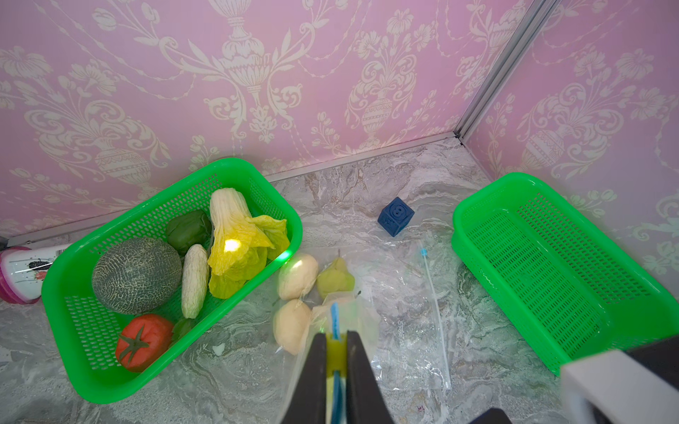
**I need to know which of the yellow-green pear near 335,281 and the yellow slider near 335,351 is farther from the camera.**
the yellow-green pear

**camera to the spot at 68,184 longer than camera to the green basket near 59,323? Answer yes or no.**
Yes.

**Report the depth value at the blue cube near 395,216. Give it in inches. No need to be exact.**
About 21 in from the camera.

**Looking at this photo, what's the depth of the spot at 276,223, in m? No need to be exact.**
Close to 0.47 m.

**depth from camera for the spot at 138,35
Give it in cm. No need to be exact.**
It's roughly 33 cm from the lens.

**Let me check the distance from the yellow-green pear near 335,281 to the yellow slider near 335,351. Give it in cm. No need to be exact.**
approx 36 cm

